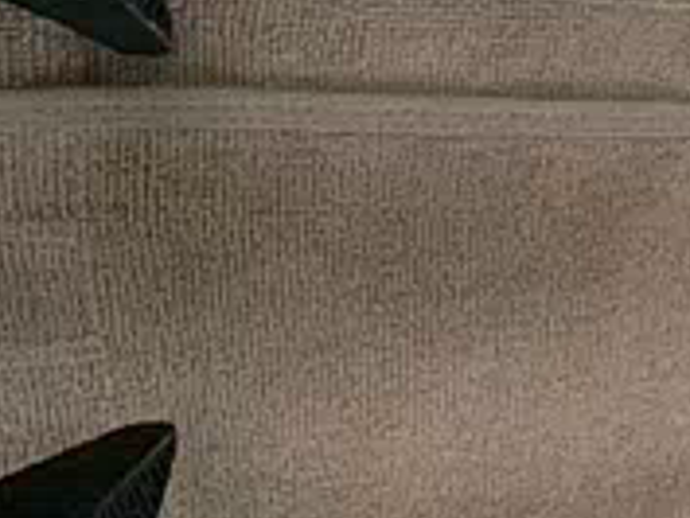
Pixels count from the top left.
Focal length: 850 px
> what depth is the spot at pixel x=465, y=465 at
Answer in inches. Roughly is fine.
9 inches
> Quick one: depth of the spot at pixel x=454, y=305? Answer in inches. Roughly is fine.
9 inches
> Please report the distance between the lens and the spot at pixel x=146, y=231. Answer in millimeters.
206 millimeters
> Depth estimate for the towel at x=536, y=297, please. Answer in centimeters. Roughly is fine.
22 centimeters
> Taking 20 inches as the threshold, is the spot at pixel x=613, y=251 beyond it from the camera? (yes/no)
No
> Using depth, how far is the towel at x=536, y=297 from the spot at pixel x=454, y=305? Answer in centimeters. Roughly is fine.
2 centimeters
